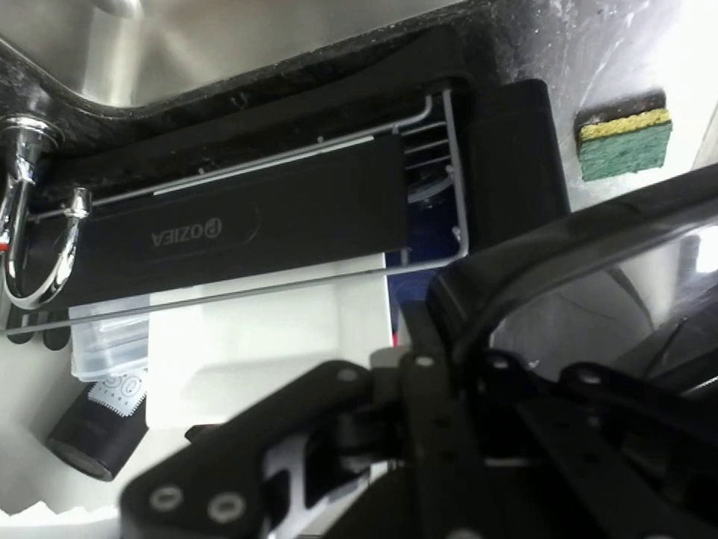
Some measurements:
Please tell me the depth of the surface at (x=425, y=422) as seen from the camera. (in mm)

About 98 millimetres.

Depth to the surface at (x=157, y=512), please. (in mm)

About 80 millimetres.

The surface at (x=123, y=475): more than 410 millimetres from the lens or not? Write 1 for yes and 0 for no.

1

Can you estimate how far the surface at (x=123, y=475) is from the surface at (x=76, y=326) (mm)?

About 227 millimetres.

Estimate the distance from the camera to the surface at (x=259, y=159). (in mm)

About 406 millimetres.

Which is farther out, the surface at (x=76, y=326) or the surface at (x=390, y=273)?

The surface at (x=76, y=326).

